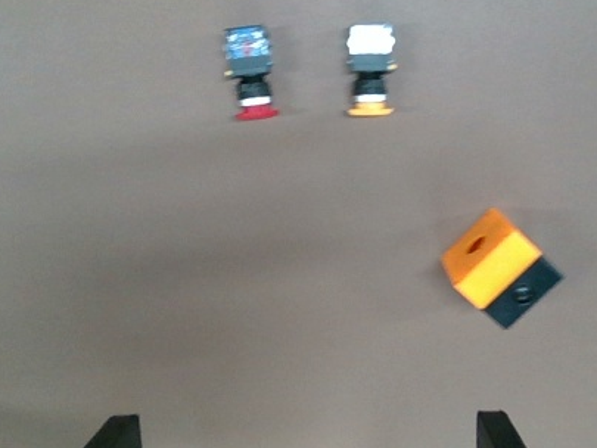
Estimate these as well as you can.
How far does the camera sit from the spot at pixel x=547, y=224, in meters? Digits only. 0.539
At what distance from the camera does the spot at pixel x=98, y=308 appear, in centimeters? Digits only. 59.8
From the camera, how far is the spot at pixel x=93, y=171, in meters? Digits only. 0.554
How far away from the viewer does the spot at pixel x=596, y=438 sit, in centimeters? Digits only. 60.7
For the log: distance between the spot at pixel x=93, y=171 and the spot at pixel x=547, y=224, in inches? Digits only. 17.3
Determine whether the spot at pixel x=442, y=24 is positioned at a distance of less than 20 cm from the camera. nope
